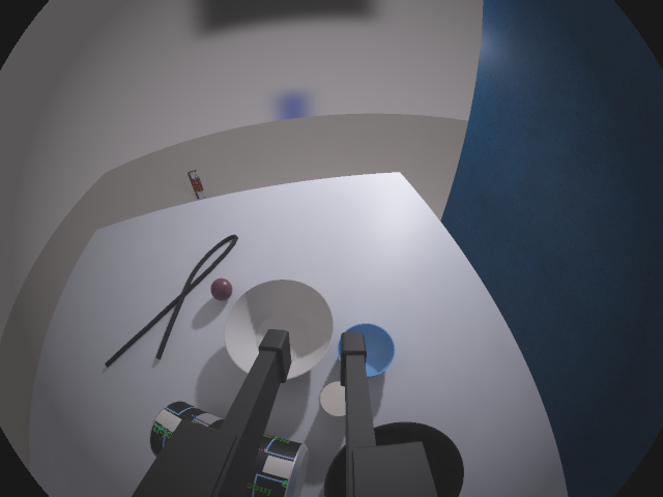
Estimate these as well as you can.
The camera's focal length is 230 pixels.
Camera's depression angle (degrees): 46 degrees
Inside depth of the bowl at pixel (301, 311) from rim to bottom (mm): 31mm
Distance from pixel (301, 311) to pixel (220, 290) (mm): 99mm
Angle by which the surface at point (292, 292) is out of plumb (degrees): 37 degrees
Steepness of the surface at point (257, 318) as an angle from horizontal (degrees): 47 degrees
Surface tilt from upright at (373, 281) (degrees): 90 degrees
